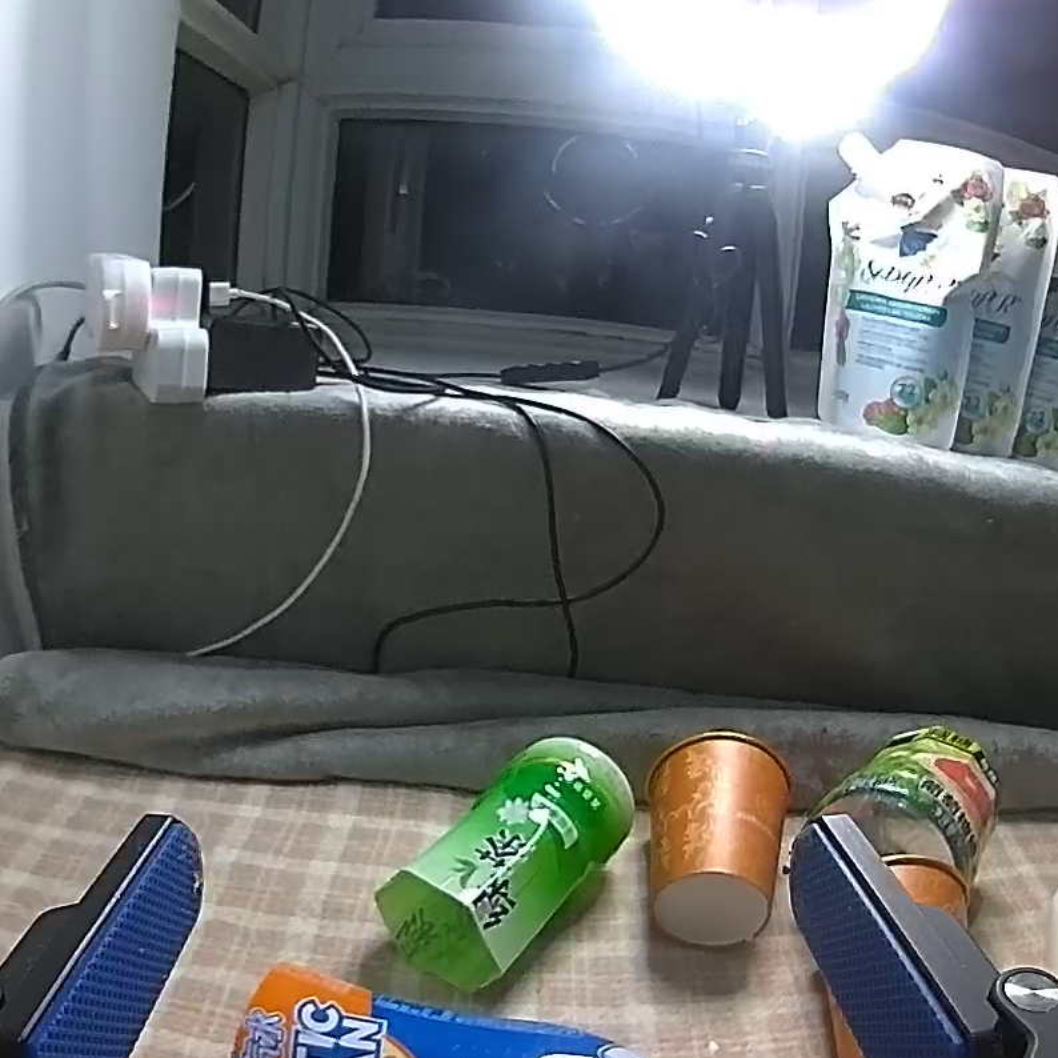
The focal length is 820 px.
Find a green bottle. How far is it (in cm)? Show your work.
Location: (545, 828)
Edges: (466, 815), (557, 909)
Apparent size = √((557 − 466)² + (909 − 815)²) = 131 px
Actual size ≈ 5.4 cm
Depth = focal length × actual size ÷ apparent size = 820 × 5.4 ÷ 131 = 33.8 cm
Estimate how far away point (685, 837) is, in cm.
33.8
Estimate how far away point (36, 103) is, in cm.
42.1
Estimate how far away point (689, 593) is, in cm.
44.2
